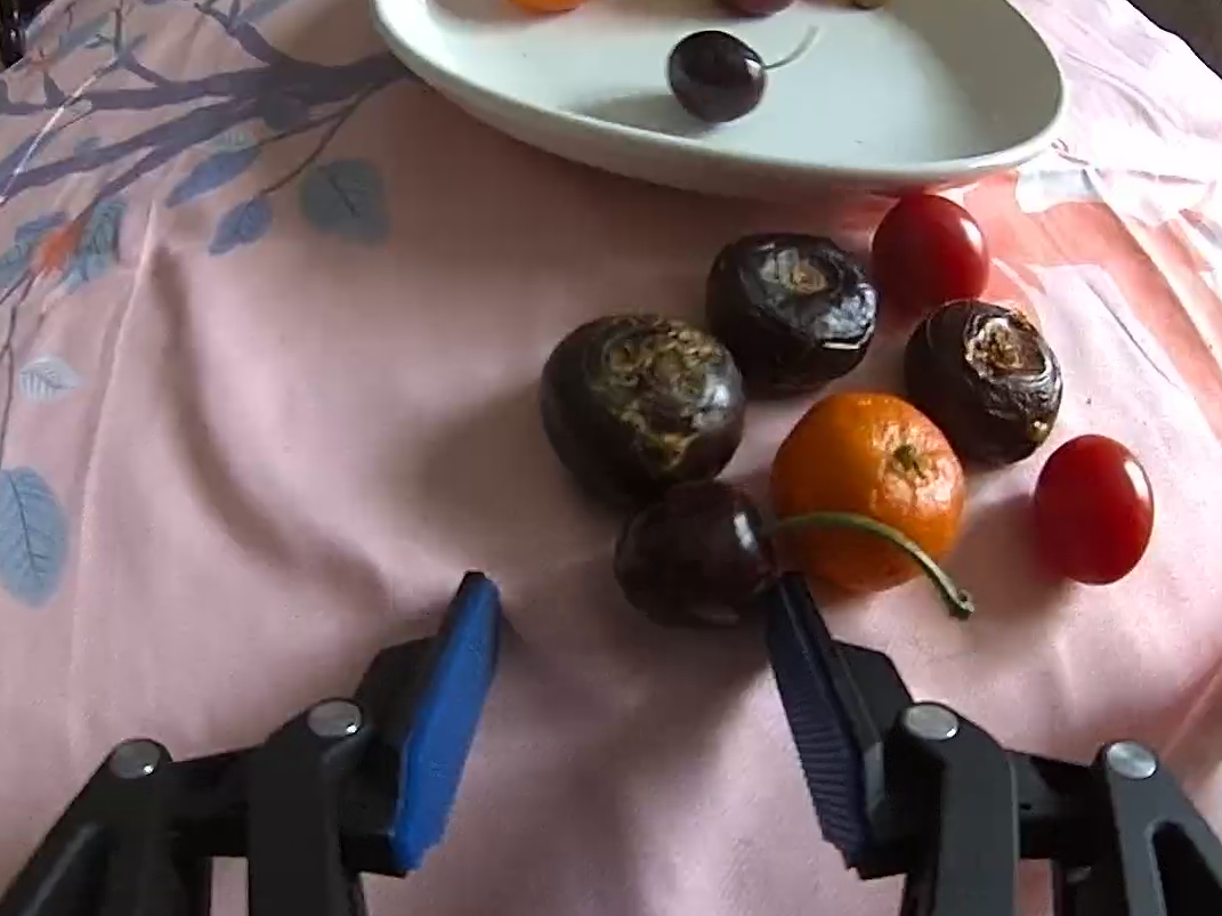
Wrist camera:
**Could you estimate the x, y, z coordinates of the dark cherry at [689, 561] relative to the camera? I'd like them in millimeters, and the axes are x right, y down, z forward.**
(10, 25, 112)

